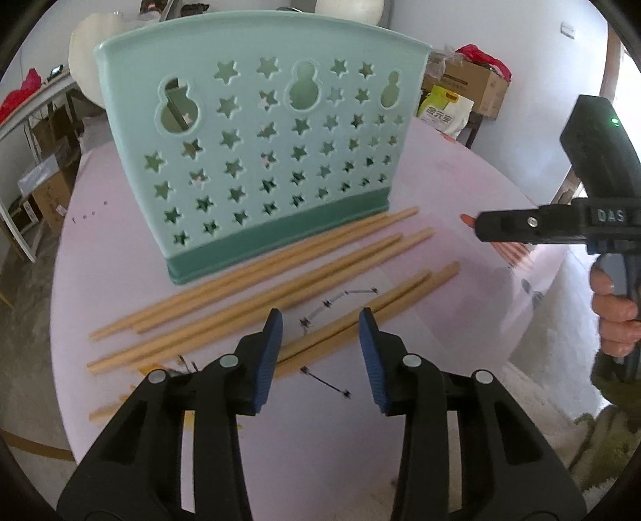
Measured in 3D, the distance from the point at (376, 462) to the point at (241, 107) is 175 millimeters.
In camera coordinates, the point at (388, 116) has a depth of 135 millimeters.
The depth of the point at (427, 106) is 1090 millimeters.
